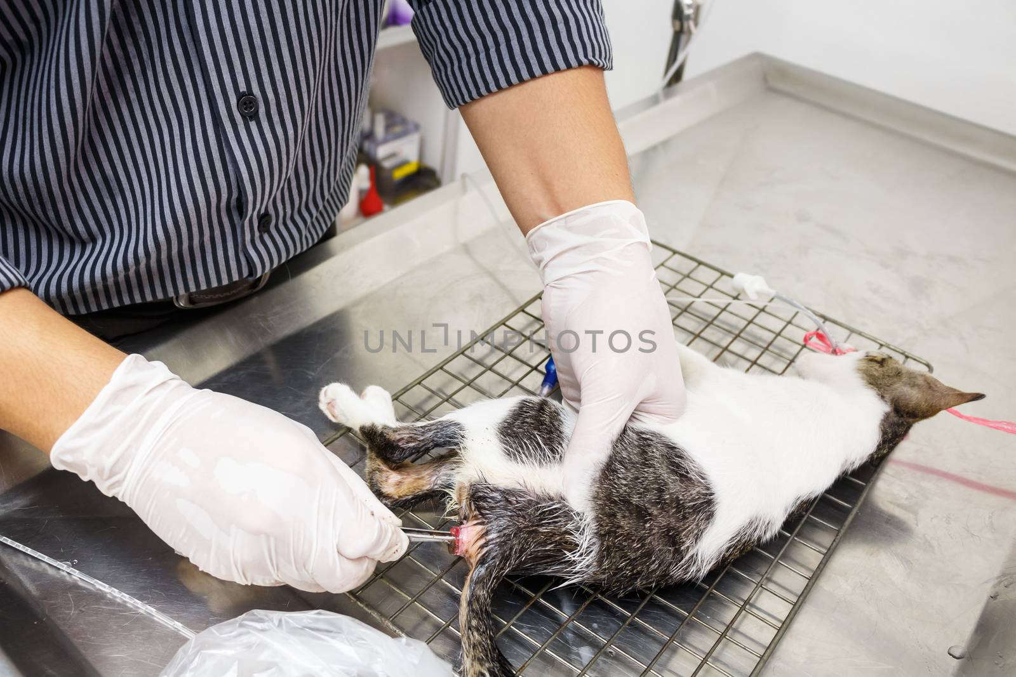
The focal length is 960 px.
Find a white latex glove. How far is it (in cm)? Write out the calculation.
Pixel: (230, 483)
Edges: (84, 413), (397, 556)
Size in pixels = √((397 - 84)² + (556 - 413)²) = 344 px
Actual size ≈ 17.0 cm
Distance = focal length · actual size / size in pixels = 960 · 17.0 / 344 = 47.4 cm
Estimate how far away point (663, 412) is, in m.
0.581
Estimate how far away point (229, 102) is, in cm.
52.4
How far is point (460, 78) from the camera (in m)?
0.590
